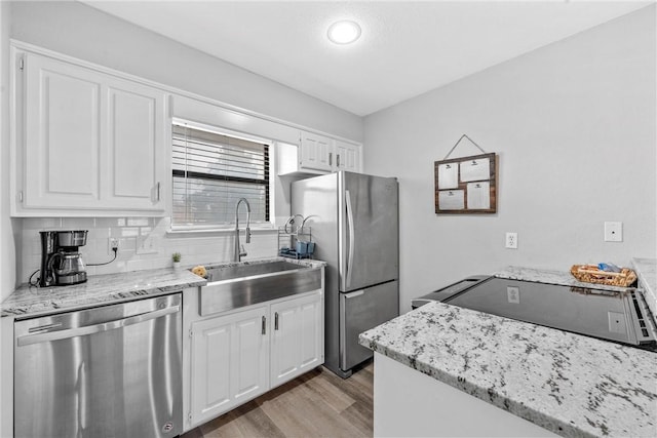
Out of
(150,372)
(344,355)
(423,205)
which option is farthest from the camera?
(423,205)

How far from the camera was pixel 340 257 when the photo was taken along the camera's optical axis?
2.37 meters

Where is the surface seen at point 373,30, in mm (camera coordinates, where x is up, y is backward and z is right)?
(1277, -1901, 302)

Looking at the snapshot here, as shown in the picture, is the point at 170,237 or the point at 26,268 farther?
the point at 170,237

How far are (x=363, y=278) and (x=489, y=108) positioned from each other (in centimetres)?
180

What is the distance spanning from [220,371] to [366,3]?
2.42 meters

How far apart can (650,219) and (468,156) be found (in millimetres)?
1181

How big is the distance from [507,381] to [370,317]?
209cm

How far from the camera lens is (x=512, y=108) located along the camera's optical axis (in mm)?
2232

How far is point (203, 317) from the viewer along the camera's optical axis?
5.52ft

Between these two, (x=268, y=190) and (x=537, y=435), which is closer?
(x=537, y=435)

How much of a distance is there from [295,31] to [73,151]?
153 cm

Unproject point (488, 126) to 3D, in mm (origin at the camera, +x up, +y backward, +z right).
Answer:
(777, -2365, 1342)

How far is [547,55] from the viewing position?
206cm

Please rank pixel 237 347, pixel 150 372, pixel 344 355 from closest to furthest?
pixel 150 372
pixel 237 347
pixel 344 355

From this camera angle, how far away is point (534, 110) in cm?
212

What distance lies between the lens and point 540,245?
2078 mm

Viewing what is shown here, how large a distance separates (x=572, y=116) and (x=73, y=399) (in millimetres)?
3325

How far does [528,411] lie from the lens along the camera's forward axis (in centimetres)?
50

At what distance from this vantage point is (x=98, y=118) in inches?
63.3

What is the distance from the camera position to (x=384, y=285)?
9.03 feet

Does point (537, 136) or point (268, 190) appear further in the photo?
point (268, 190)

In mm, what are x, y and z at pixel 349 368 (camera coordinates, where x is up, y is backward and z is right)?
(-1265, -2373, 178)
